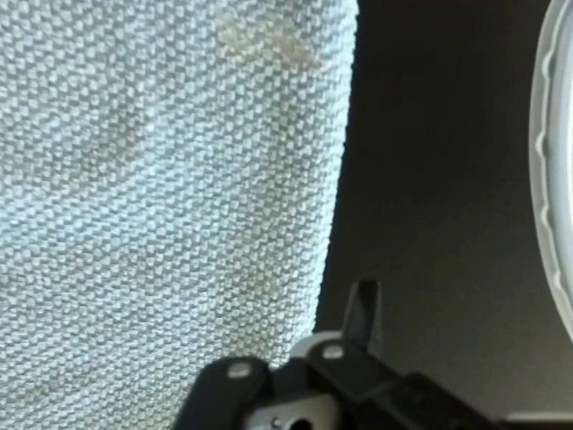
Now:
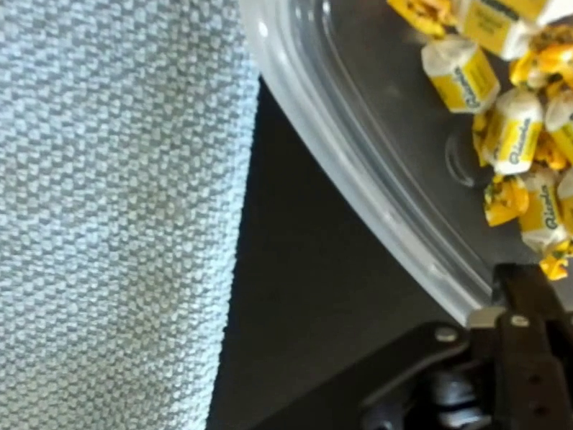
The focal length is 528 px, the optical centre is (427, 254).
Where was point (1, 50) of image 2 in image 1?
[140, 171]
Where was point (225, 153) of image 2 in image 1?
[310, 243]
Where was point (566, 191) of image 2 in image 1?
out of view
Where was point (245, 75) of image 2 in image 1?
[327, 186]
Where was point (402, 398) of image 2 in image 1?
on the gripper
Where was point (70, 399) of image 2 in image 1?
out of view
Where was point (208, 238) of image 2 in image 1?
[295, 307]
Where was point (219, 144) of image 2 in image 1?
[306, 237]
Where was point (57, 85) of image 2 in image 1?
[181, 195]
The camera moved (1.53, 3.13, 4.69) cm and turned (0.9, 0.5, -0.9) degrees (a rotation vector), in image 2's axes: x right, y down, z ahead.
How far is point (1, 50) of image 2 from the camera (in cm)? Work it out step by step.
In image 1: (140, 171)
Lens distortion: small
Without the rotation = (140, 171) rotated by (-0.9, -0.5, 0.9) degrees = (136, 175)
Parallax in x = 136 − 1 = 135 px
Pixels from centre = 136 − 427 = -291 px
Depth = (focal length × move right − pixels from centre × move ahead) / parallax = (528 × 1.53 − (-291) × 4.69) / 135 = (807.84 − (-1364.79)) / 135 = 2172.63 / 135 = 16.1 cm
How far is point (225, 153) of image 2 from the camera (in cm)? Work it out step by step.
In image 1: (310, 243)
Lens distortion: small
Without the rotation = (310, 243) rotated by (-0.9, -0.5, 0.9) degrees = (305, 249)
Parallax in y = 249 − 153 = 96 px
Pixels from centre = 249 − 254 = -5 px
Depth = (focal length × move down − pixels from centre × move ahead) / parallax = (528 × 3.13 − (-5) × 4.69) / 96 = (1652.64 − (-23.45)) / 96 = 1676.09 / 96 = 17.5 cm
